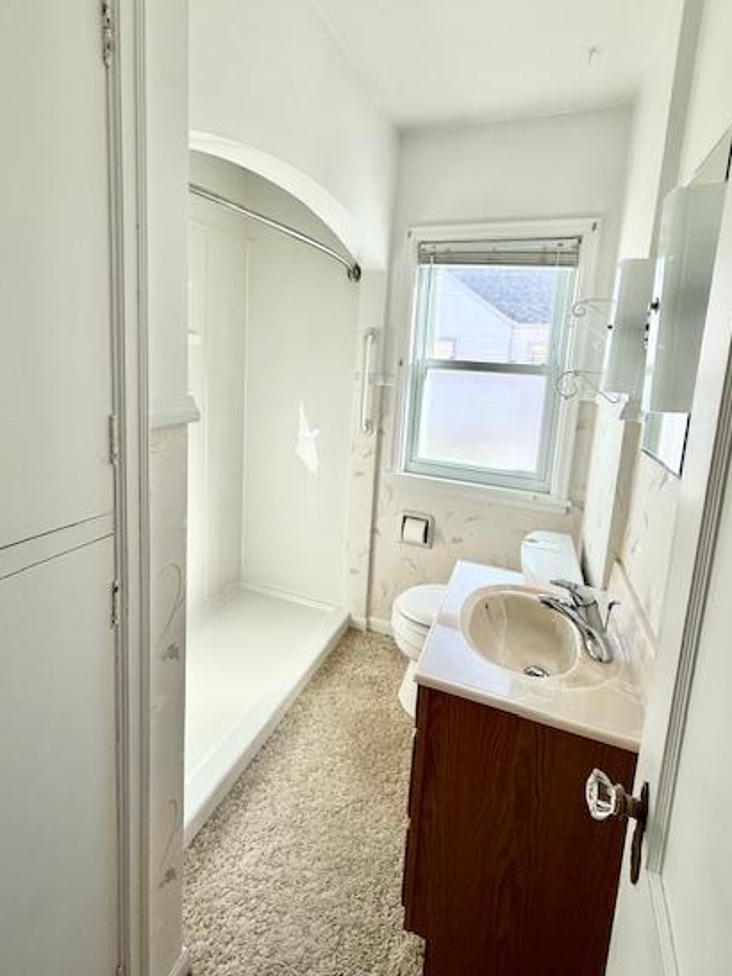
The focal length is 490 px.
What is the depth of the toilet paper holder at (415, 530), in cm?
256.6
